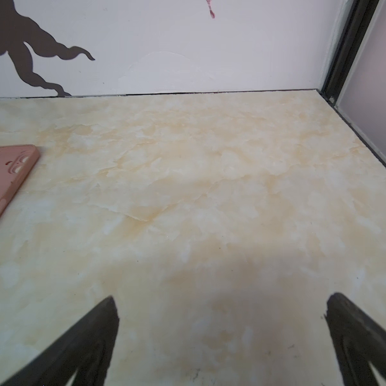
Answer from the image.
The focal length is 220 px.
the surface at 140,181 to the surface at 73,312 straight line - 13.8 centimeters
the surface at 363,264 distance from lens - 18.9 centimeters
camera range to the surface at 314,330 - 16.2 centimeters
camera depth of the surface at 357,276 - 18.3 centimeters
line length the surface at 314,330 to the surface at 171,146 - 25.9 centimeters
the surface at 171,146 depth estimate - 31.7 centimeters
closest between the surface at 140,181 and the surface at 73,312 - The surface at 73,312
